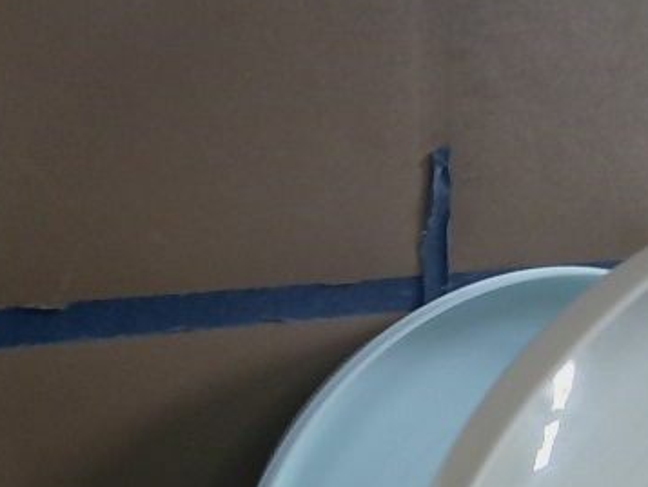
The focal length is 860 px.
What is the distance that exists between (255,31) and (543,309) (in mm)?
109

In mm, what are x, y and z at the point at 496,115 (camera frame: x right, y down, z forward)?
(50, -37, 250)

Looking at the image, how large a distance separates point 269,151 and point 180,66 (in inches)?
1.22

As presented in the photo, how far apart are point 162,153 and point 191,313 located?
4.2 cm

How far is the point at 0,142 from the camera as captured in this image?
202 mm

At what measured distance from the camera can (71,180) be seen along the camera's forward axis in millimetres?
209

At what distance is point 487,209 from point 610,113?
0.169 ft

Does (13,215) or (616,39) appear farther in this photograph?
(616,39)

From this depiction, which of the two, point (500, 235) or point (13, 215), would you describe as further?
point (500, 235)

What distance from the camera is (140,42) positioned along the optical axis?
212 mm

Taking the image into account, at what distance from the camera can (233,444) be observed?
229mm

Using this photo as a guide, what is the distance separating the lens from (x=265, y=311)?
0.229 metres

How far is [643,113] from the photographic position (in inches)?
10.57

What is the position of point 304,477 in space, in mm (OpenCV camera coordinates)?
(-5, 63, 227)

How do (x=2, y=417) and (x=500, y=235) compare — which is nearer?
(x=2, y=417)

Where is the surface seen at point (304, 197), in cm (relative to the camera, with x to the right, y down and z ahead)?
(-0.5, -1.2, 23.1)

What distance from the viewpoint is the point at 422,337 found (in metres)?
0.232

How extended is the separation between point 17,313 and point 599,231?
0.564 ft

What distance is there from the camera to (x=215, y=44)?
0.718 feet

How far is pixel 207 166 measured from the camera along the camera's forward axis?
0.220m

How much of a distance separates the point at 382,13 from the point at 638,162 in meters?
0.097
